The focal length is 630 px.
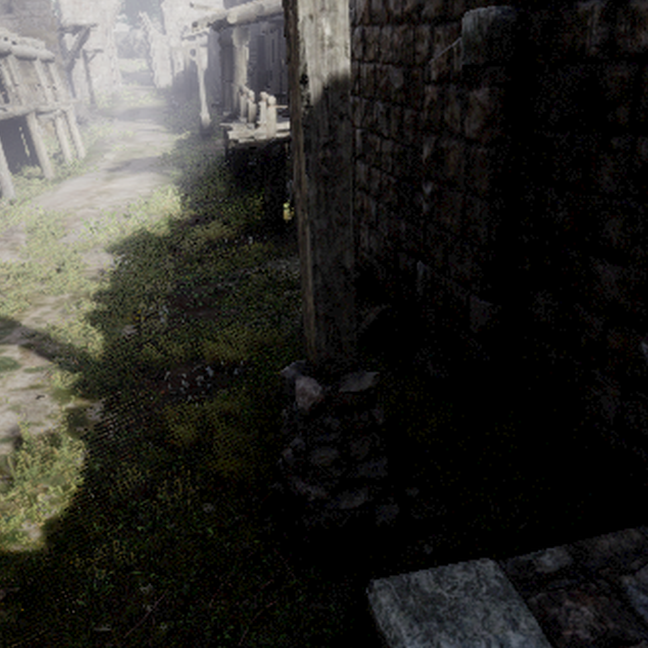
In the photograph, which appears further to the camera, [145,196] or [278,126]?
[145,196]

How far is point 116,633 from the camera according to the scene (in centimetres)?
367

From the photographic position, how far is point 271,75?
83.6 feet

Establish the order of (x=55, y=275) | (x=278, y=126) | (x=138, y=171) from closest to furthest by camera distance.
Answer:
(x=55, y=275) → (x=278, y=126) → (x=138, y=171)

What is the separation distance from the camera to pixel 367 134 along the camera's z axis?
8.62m

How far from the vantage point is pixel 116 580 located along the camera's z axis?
413 centimetres

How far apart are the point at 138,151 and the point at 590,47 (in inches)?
1167

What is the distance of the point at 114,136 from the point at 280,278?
3213cm

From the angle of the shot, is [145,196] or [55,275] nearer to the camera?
[55,275]

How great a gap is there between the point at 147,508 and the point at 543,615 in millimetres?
3043

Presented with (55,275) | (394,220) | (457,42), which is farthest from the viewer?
(55,275)

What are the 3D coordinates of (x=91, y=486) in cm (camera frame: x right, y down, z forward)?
(-198, 137, 508)

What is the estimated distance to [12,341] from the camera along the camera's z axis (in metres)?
7.90

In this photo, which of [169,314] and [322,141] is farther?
[169,314]

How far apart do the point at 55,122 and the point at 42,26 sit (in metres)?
13.1

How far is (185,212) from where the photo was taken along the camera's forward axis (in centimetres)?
1514

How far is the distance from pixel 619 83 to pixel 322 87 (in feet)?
6.64

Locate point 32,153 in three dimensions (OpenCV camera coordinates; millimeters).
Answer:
(-14885, -8597, 31314)

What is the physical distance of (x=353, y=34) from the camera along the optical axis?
8.61 m

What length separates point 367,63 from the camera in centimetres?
829

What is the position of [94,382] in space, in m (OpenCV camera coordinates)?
(-2.52, 0.65, 6.65)

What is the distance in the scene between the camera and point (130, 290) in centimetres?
973

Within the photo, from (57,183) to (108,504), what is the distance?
20438 millimetres
